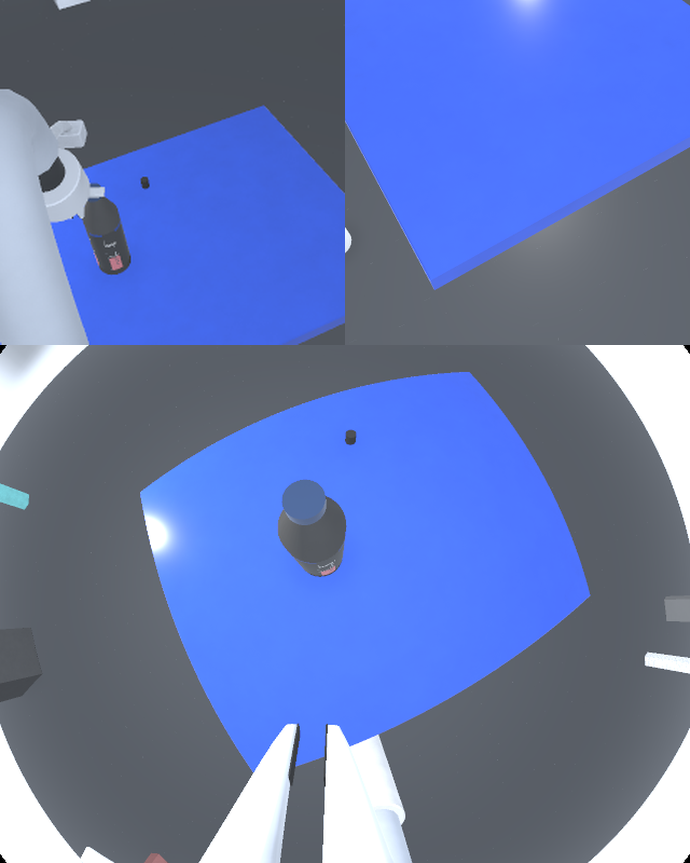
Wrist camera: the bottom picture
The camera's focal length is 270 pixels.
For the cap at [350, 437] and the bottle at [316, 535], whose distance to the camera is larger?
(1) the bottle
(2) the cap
2
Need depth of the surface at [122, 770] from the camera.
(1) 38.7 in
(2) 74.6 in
1
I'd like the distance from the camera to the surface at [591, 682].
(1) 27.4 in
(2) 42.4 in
2
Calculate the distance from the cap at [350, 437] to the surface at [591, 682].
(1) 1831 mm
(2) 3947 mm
1
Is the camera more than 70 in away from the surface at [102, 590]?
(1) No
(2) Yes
1
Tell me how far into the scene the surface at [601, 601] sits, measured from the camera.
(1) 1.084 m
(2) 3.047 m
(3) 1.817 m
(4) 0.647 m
1
